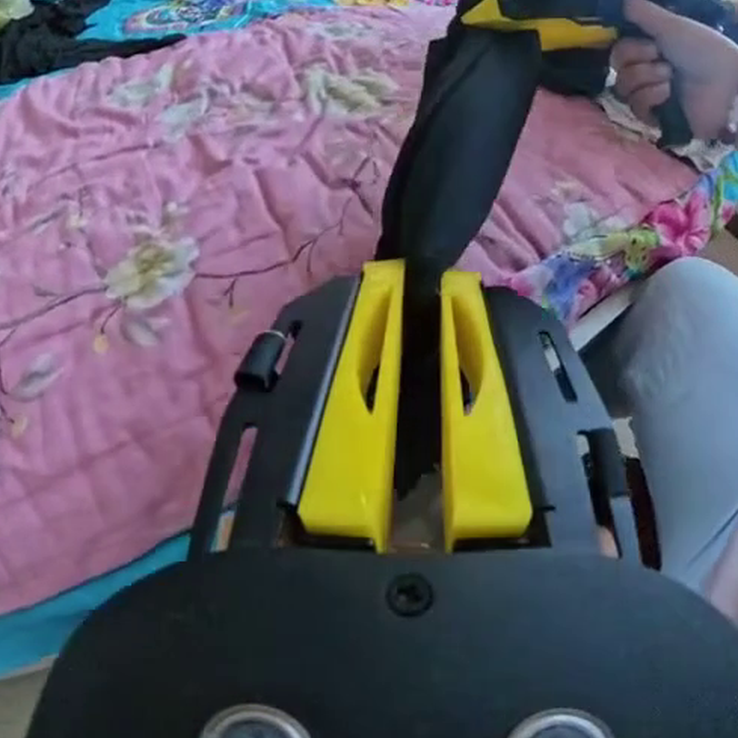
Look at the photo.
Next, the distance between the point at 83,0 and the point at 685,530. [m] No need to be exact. 1.90 metres
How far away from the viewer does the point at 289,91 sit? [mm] 651 millimetres
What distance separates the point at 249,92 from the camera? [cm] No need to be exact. 64 centimetres
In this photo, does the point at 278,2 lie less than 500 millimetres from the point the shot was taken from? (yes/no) No
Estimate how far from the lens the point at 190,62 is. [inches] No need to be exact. 26 inches
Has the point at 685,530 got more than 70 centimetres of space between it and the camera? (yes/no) No
